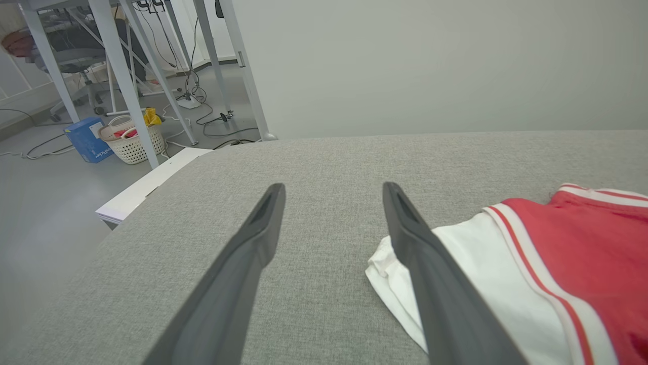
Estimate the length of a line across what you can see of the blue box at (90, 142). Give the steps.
Physical size ~ 21.4 cm
Opposite edges: (80, 121), (100, 161)
Size in pixels = sqrt((100 - 80)**2 + (161 - 121)**2) = 45 px
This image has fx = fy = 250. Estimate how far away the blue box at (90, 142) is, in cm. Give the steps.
Distance from the camera = focal length * physical size / size in pixels = 250 * 21.4 / 45 = 118.9 cm
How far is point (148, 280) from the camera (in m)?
0.209
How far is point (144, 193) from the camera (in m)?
0.658
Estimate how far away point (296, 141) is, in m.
0.398
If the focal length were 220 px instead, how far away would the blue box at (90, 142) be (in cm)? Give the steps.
Distance from the camera = focal length * physical size / size in pixels = 220 * 21.4 / 45 = 104.6 cm
